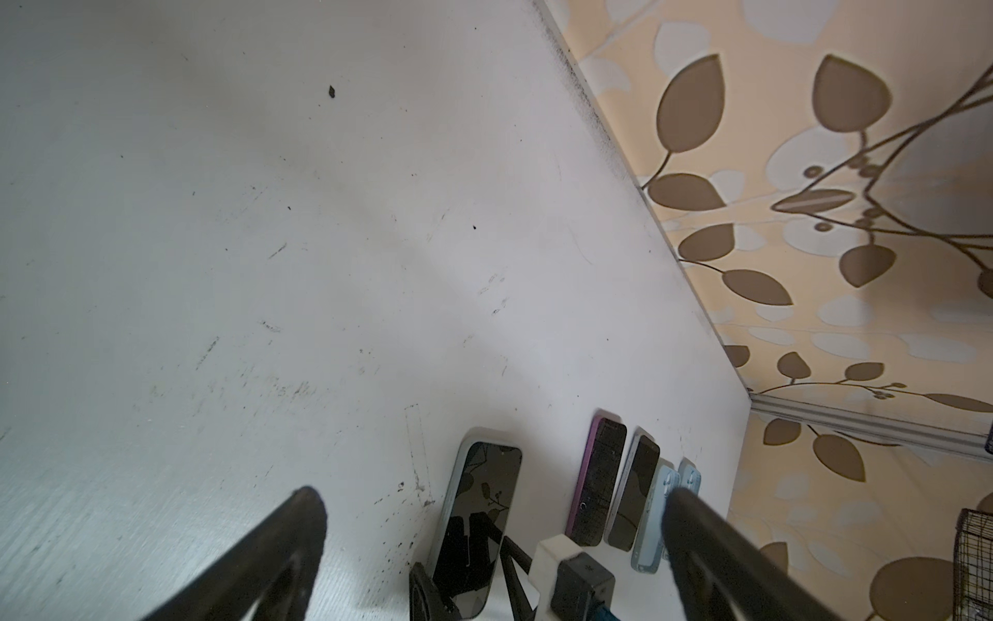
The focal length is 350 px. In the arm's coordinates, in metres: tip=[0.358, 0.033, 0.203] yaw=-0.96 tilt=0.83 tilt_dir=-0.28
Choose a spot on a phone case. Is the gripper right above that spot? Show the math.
Phone case: pixel (608, 432)
Going straight down, the gripper lands at: (312, 393)
Gap right in the image ≈ 0.341 m
Gap up in the image ≈ -0.091 m
Image right, in the arm's axes = (cos(yaw), sin(yaw)) = (cos(-0.96), sin(-0.96)) = (0.574, -0.819)
Image up, in the arm's axes = (-sin(yaw), cos(yaw)) = (0.819, 0.574)
Move = gap right × image right + gap up × image up = 0.341 × (0.574, -0.819) + (-0.091) × (0.819, 0.574) = (0.121, -0.332) m
New position = tip + move = (0.358, 0.033) + (0.121, -0.332) = (0.479, -0.299) m
Distance to move = √(0.121² + (-0.332)²) = 0.353 m
Lined up (within 0.02 m)? 0.353 ≥ 0.02, so no
